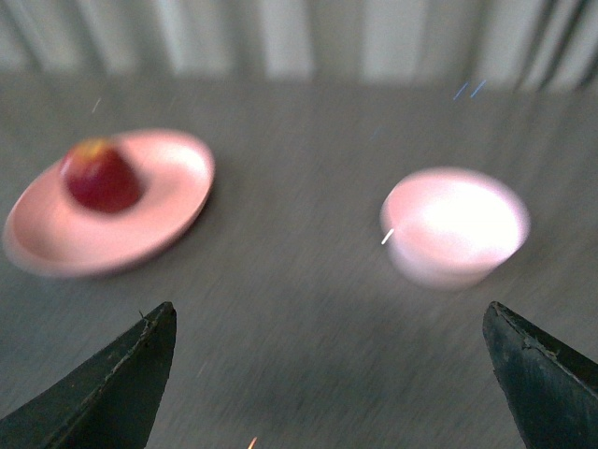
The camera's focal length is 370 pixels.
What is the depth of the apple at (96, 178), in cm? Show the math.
Real size: about 6.5 cm
Opposite edges: (71, 195), (126, 160)
Size in the image = sqrt((126 - 71)^2 + (195 - 160)^2) = 65 px
Distance = focal length * real size / size in the image = 370 * 6.5 / 65 = 37.0 cm
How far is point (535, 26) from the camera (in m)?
0.541
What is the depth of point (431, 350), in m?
0.294
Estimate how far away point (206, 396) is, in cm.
28.0
